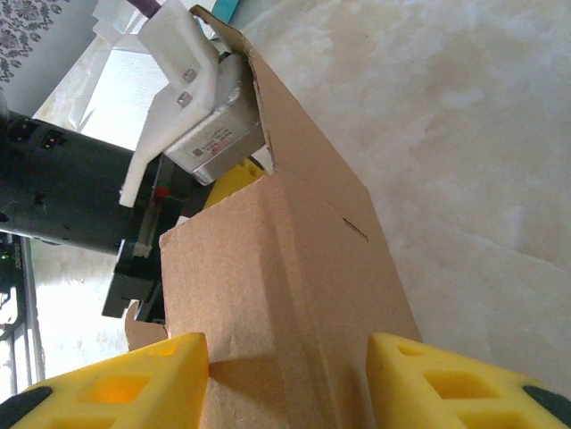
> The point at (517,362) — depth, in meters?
Estimated at 0.181 meters.
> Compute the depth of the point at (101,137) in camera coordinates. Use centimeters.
It's roughly 45.8 centimeters from the lens.
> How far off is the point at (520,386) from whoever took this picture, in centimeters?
Close to 6.4 centimeters.
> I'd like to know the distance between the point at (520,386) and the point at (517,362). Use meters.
Estimated: 0.148 meters.
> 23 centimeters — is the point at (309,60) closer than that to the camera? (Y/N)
N
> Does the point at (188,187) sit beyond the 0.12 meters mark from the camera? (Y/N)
Y
